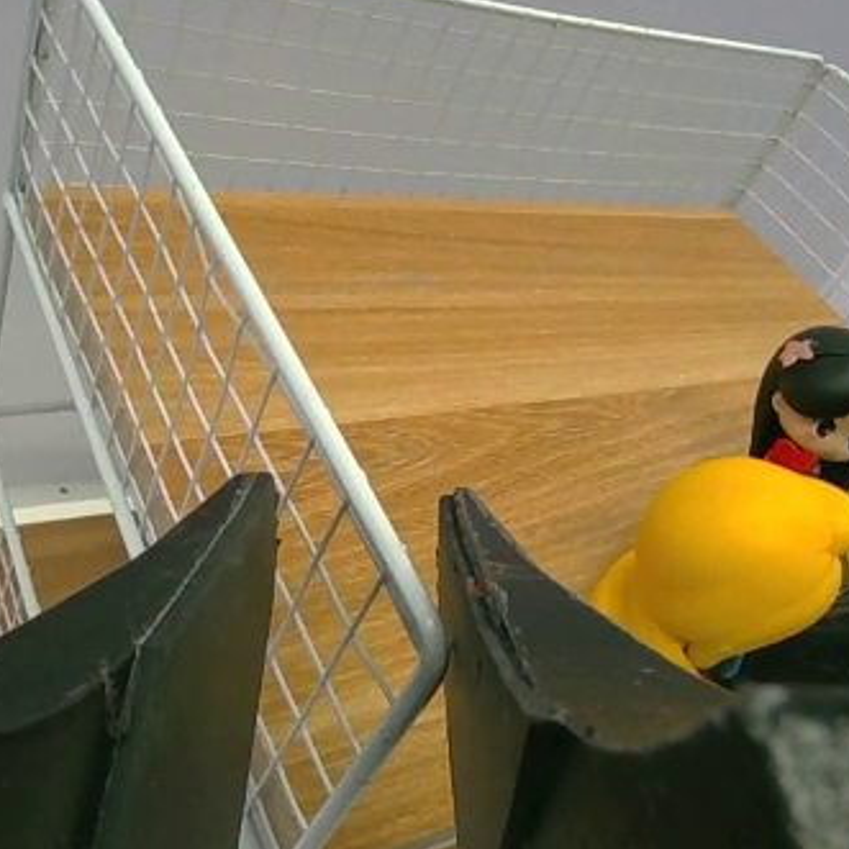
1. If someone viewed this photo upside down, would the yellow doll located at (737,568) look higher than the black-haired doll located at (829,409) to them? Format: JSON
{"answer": "yes"}
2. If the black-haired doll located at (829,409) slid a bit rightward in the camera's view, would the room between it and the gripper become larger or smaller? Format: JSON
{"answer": "larger"}
